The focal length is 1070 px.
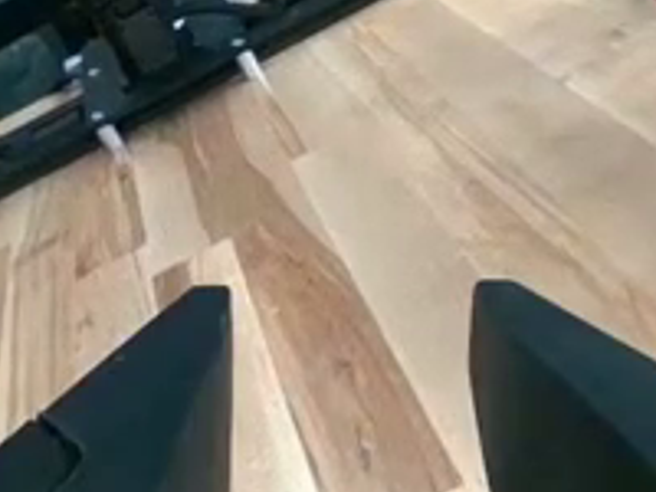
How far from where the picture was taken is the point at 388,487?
35.2cm

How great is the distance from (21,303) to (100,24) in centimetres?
22.3

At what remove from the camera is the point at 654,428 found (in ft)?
0.245

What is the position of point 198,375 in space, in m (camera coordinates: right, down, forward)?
(-0.010, 0.010, 0.082)

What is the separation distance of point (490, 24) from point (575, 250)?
250mm

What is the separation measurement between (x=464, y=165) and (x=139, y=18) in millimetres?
308

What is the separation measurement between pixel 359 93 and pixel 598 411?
1.824 feet

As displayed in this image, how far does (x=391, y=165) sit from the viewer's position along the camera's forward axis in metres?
0.531

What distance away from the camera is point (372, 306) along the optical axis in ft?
1.440

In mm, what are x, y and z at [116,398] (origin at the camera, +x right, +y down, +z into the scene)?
(-15, 11, 77)

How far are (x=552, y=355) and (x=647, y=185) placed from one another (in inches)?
13.99

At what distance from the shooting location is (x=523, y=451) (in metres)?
0.092

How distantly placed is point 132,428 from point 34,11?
111.4cm

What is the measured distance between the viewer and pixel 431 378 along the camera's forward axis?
387 millimetres

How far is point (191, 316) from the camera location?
9.6 cm

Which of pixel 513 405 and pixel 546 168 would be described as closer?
pixel 513 405

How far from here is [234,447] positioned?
1.315 feet

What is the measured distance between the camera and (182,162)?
65.5 cm

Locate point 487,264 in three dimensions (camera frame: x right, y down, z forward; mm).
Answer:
(63, 6, 428)
